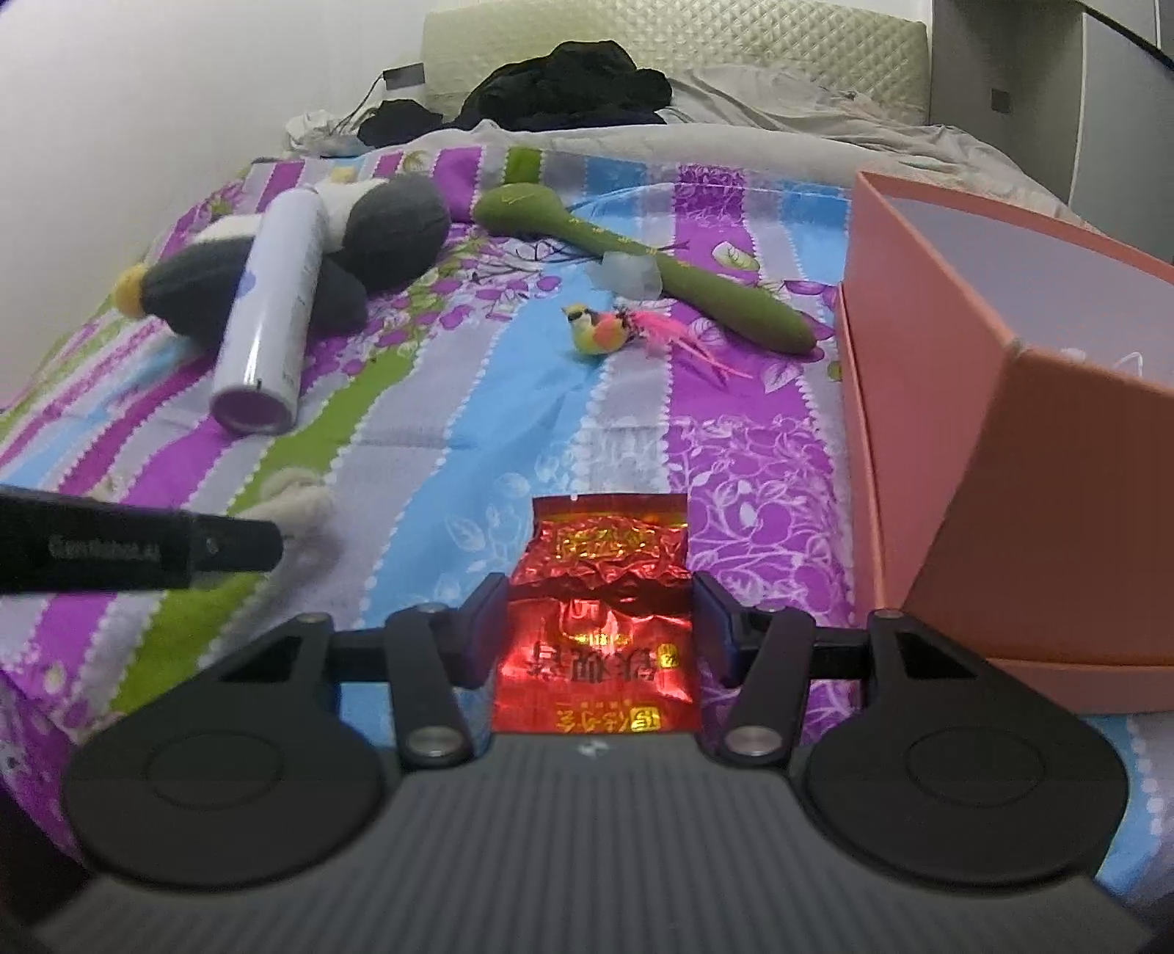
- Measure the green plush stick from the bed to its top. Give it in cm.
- 4.4 cm
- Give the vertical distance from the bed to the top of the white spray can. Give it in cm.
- 11.3 cm
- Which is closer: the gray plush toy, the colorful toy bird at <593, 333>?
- The colorful toy bird
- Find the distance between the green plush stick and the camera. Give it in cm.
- 34.5 cm
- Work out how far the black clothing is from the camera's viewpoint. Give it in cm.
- 88.1 cm
